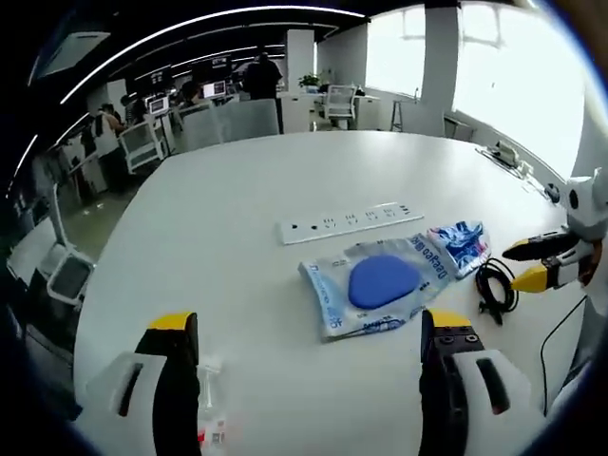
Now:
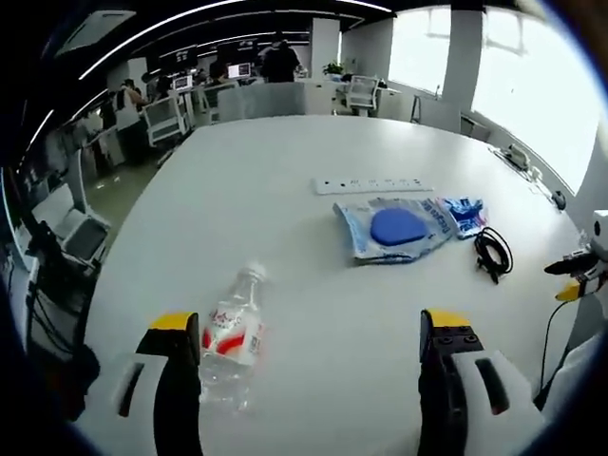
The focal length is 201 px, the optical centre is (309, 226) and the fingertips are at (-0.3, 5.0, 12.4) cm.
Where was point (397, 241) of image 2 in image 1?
[382, 301]
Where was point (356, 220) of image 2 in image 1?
[329, 282]
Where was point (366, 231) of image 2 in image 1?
[342, 294]
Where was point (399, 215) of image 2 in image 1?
[384, 264]
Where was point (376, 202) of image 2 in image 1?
[355, 250]
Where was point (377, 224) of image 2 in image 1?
[356, 282]
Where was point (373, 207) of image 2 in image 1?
[352, 258]
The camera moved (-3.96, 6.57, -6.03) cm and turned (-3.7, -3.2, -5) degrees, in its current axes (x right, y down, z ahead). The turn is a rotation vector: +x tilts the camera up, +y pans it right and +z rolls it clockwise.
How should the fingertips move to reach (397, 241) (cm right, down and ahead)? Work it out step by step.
Match in image 1: (382, 301)
Lens distortion: too large to triangulate
Depth ≈ 28.7 cm
Right of the camera ≈ 13.4 cm
Down from the camera ≈ 2.4 cm
From the fingertips = (right, down, depth) − fingertips = (13.4, 2.4, 28.7) − (-0.3, 5.0, 12.4) = (13.7, -2.6, 16.3) cm
Would the fingertips close on that exact spot? no
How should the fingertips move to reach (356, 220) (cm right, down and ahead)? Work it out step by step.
Match in image 1: (329, 282)
Lens distortion: small
Without the rotation = (329, 282) rotated by (3.7, 3.2, 5) degrees = (336, 271)
Disparity in y = 271 − 220 = 51 px
Pixels from centre = 271 − 226 = 45 px
Depth = (focal length × move down − pixels from centre × move ahead) / disparity = (201 × 6.57 − 45 × (-6.03)) / 51 = (1320.57 − (-271.35)) / 51 = 1591.92 / 51 = 31.2 cm
Right of the camera ≈ 7.4 cm
Down from the camera ≈ -0.8 cm
From the fingertips = (right, down, depth) − fingertips = (7.4, -0.8, 31.2) − (-0.3, 5.0, 12.4) = (7.7, -5.8, 18.8) cm
Would the fingertips close on that exact spot? no
